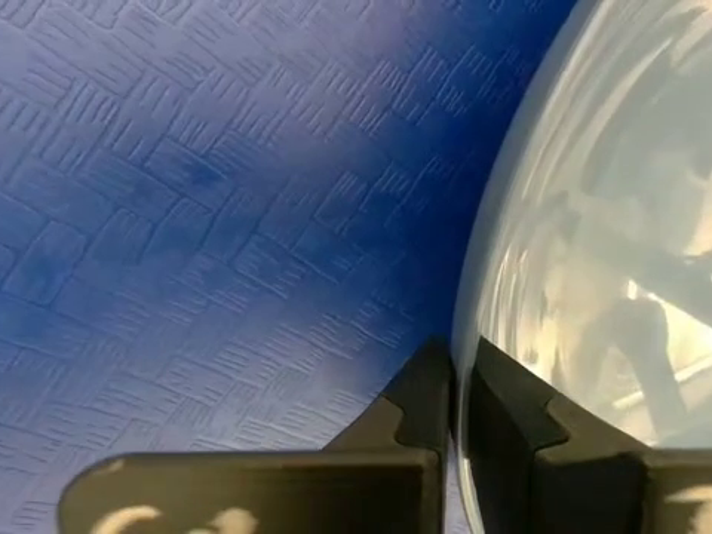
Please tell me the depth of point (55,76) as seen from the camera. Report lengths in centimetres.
Maybe 9.2 centimetres.

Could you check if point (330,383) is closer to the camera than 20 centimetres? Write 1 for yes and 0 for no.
1

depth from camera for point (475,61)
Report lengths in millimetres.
It's about 120 millimetres away.

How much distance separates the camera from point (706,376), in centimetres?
About 14.2 centimetres from the camera.

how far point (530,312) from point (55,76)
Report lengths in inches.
It's about 4.4 inches.

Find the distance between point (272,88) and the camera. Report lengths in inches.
Roughly 4.1 inches from the viewpoint.

